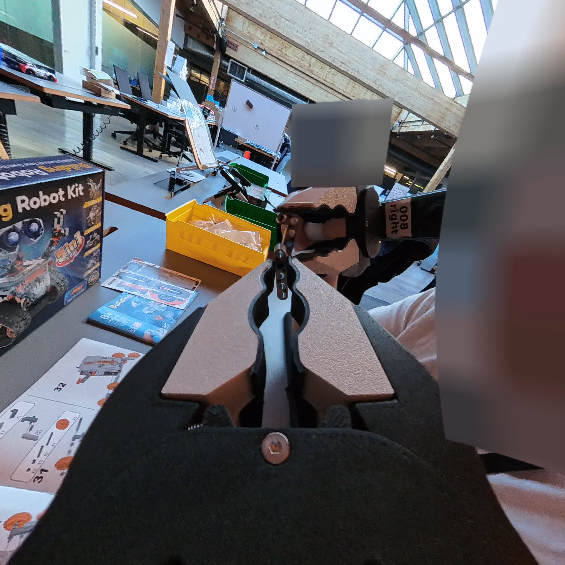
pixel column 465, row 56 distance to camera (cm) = 478.6
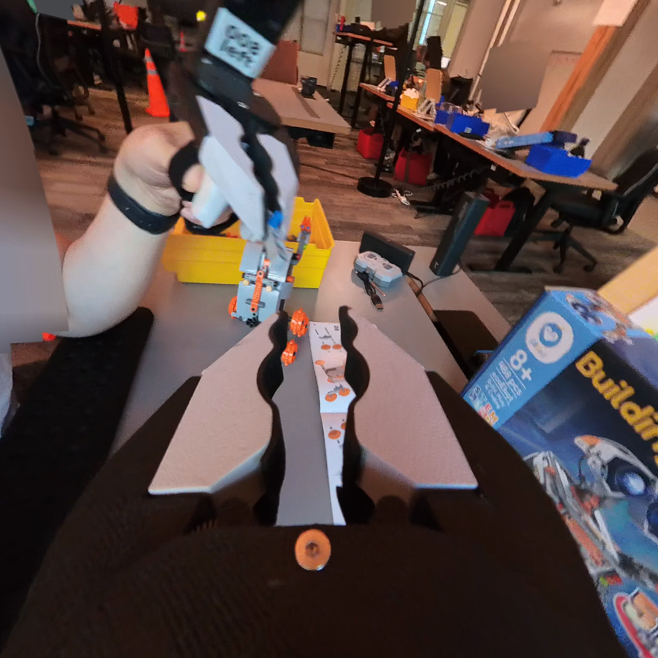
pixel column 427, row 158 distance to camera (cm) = 355.7
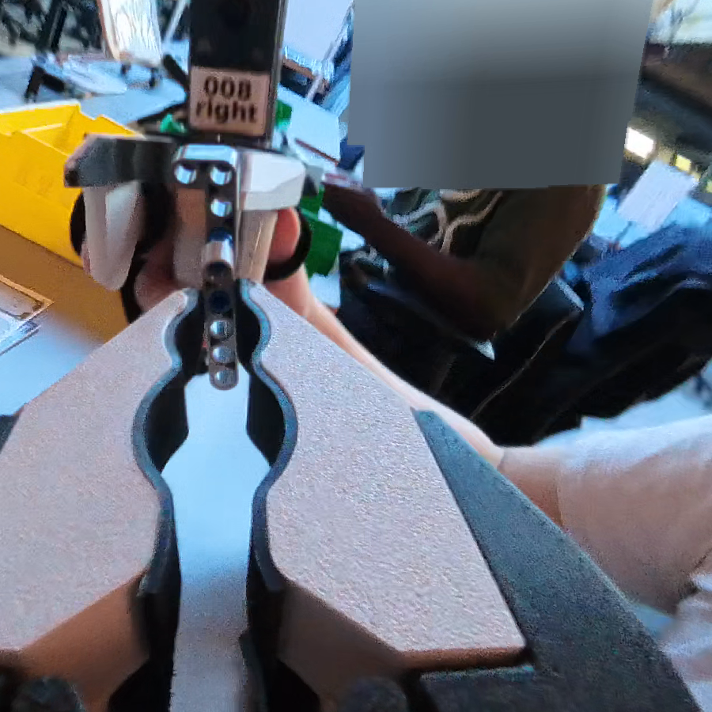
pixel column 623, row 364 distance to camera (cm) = 120.0
